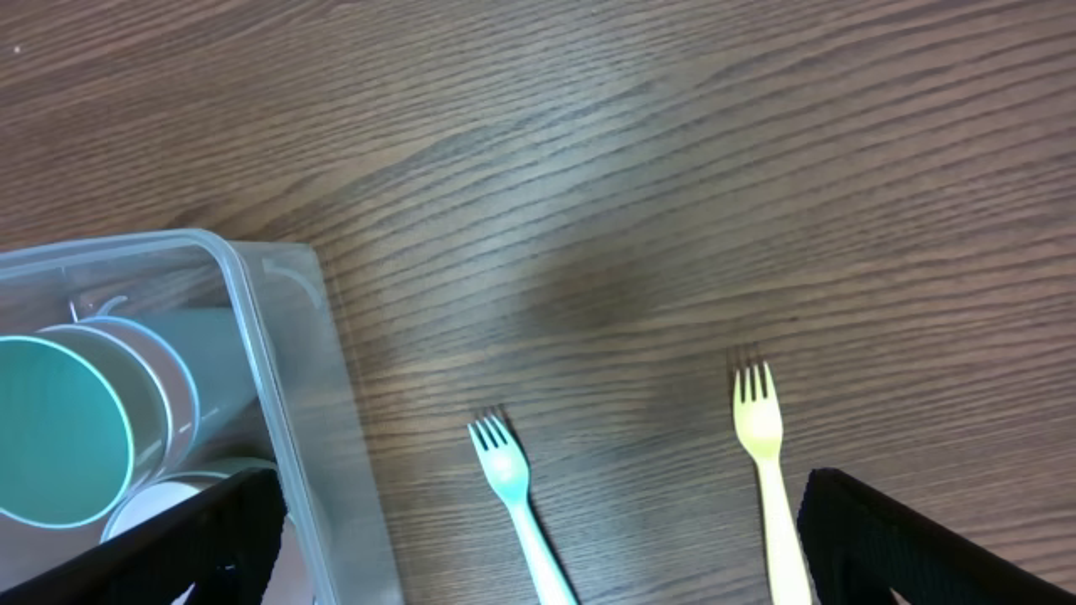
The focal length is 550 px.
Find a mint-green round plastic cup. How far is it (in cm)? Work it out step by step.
Location: (64, 426)
Edge pixels: (68, 348), (68, 526)
Apparent size = 526 - 348 = 178 px
Real size ~ 7.0 cm
Distance = focal length * real size / apparent size = 550 * 7.0 / 178 = 21.6 cm
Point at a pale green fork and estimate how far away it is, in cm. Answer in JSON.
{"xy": [757, 410], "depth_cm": 30.2}
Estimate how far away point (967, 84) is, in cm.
27.4
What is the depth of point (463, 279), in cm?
30.8
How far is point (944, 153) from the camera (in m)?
0.28
